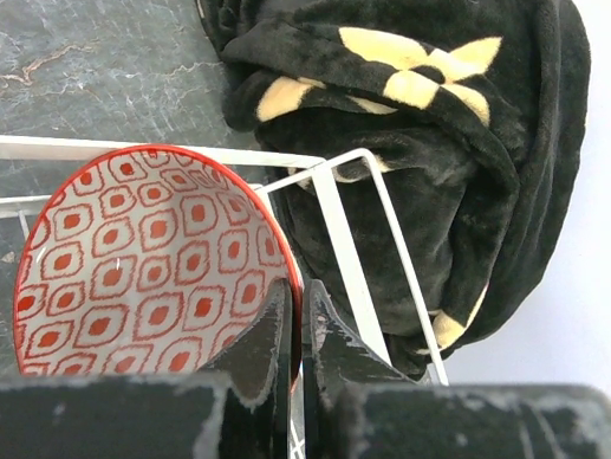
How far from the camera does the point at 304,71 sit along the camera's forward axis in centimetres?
35.7

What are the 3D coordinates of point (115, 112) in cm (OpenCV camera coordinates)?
(-12.6, -7.7, 30.3)

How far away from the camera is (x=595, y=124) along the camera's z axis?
50.7 cm

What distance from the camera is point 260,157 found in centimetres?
24.1

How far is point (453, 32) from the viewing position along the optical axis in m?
0.370

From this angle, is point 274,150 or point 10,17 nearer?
point 10,17

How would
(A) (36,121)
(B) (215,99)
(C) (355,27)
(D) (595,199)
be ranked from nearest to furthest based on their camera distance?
(A) (36,121)
(C) (355,27)
(B) (215,99)
(D) (595,199)

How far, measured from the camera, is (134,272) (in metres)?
0.184

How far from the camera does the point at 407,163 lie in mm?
342

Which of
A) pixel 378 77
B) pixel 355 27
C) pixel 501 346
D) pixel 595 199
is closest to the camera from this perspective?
pixel 378 77

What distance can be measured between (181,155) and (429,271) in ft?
0.874

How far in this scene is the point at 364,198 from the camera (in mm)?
362

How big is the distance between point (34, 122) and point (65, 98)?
1.14 inches

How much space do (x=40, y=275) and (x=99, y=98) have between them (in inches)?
6.47

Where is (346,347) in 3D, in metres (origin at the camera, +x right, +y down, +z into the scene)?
(0.008, 0.023, 0.090)

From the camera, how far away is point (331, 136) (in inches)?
14.49

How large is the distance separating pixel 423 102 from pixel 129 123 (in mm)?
207

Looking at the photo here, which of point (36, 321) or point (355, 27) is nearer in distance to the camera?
point (36, 321)

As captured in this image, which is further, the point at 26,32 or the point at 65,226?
the point at 26,32

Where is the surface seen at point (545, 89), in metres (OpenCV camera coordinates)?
(0.189, -0.111, 0.361)

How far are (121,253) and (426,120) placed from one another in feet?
0.823

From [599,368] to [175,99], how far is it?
0.557 m

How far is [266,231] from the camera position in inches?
6.19
